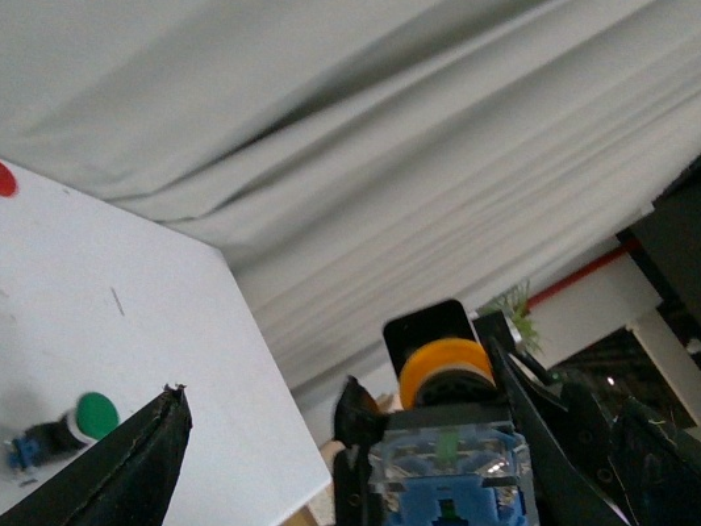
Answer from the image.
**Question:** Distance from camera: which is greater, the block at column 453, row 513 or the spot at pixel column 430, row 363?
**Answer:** The spot at pixel column 430, row 363

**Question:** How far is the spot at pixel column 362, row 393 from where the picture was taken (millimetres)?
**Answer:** Around 164 millimetres

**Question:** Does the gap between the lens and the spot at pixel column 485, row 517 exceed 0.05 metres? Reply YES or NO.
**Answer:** YES

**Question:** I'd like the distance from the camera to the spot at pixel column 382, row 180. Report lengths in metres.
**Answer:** Around 0.987 metres

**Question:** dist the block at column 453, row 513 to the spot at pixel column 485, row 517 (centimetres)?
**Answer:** Around 0.7 centimetres

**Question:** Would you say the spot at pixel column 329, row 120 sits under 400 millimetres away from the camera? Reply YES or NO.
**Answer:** NO

